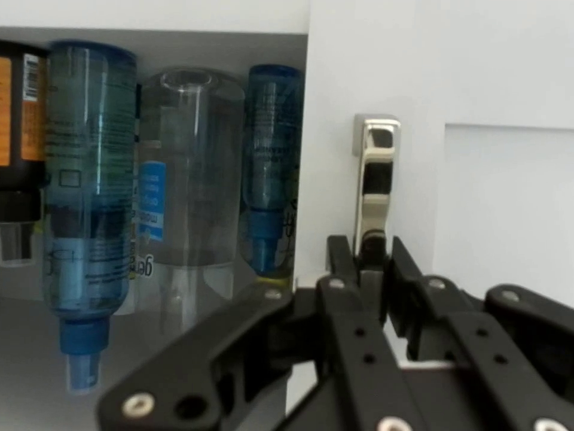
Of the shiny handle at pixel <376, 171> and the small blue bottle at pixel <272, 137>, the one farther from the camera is the small blue bottle.
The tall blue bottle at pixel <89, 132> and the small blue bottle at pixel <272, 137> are 10.2 cm apart.
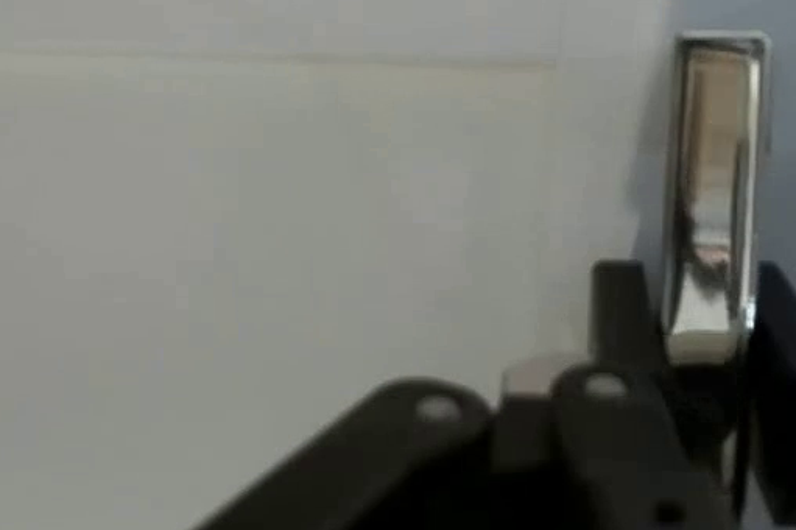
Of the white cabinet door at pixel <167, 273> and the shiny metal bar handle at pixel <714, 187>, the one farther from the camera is the white cabinet door.
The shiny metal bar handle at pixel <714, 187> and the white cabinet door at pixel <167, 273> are 14.8 cm apart.
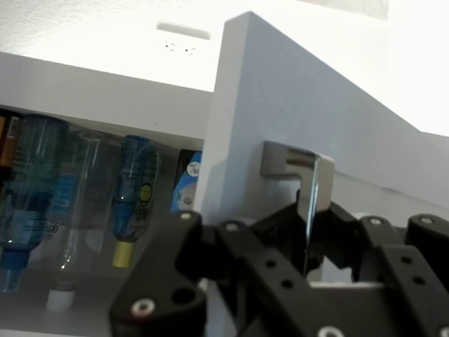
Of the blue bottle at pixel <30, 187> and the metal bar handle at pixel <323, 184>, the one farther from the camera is the blue bottle.
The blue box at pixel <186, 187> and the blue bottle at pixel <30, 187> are 18.2 cm apart.
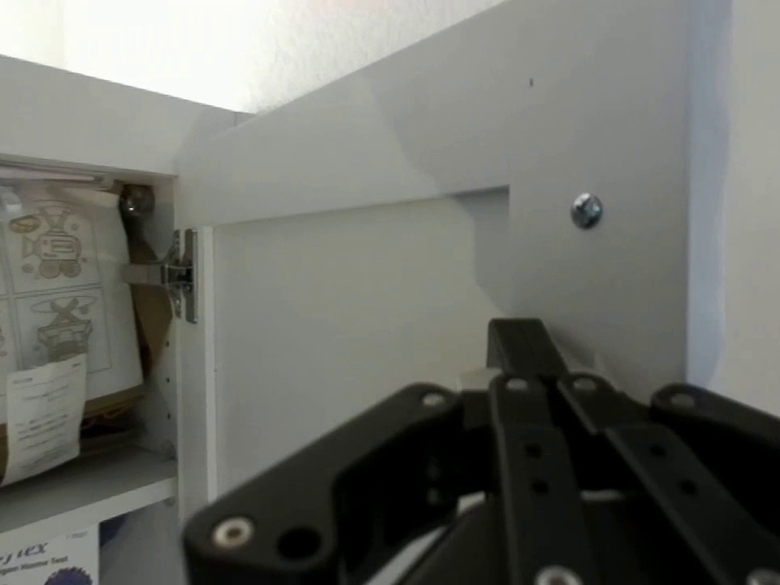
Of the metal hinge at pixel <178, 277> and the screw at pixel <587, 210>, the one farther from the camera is the metal hinge.
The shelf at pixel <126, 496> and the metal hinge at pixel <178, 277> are 16.0 cm apart.
